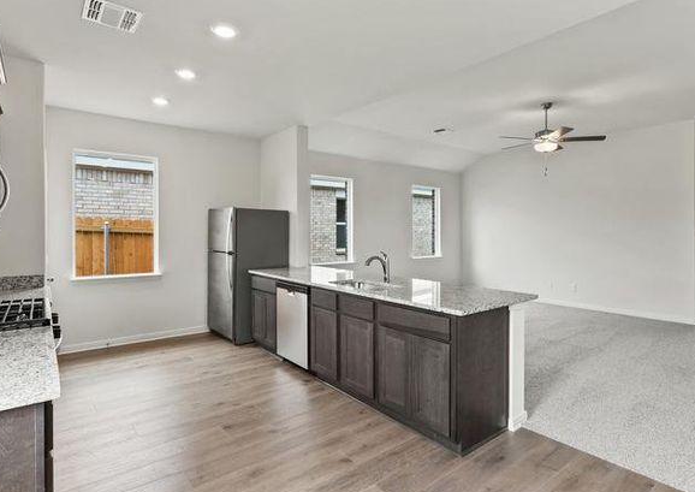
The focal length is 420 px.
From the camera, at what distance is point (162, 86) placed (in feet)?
12.6

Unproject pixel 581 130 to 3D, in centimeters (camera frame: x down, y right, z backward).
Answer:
(-171, 346, -591)

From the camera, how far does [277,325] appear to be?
176 inches

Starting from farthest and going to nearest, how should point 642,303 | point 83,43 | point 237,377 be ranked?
point 642,303, point 237,377, point 83,43

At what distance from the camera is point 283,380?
12.7 feet

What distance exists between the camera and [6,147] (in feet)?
10.6

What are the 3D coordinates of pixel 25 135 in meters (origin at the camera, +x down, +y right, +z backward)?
(-0.83, -2.36, -3.29)

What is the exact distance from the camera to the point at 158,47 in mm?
3033

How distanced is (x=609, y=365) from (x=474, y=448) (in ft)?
7.45

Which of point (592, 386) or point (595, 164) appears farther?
point (595, 164)

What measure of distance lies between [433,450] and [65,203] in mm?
4438

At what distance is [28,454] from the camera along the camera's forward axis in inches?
48.1

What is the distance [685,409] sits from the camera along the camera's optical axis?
9.89 feet

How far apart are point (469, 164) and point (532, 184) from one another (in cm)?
145

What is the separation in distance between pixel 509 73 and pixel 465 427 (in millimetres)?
3102

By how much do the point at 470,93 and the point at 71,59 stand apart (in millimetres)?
3602

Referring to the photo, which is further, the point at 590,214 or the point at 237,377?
the point at 590,214

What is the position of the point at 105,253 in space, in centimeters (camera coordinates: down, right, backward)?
(6, -271, -503)

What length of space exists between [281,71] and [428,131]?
3.28 m

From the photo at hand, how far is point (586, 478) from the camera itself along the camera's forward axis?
7.51 feet

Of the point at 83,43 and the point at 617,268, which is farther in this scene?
the point at 617,268

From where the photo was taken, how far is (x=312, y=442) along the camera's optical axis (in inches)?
109

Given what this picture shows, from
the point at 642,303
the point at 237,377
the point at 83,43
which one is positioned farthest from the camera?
the point at 642,303
